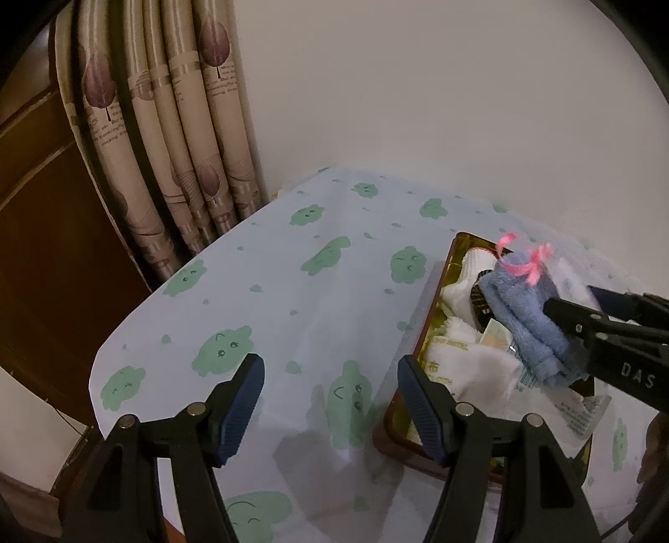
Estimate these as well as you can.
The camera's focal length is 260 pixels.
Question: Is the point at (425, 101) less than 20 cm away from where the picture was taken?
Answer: no

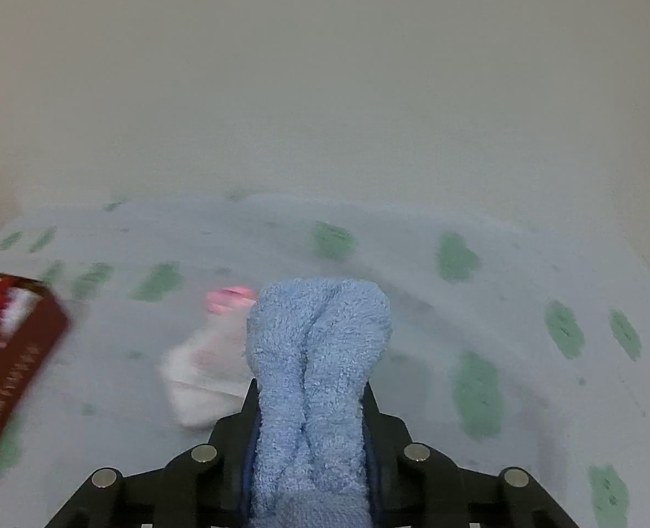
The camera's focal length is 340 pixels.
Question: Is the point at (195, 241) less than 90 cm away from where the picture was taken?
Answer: yes

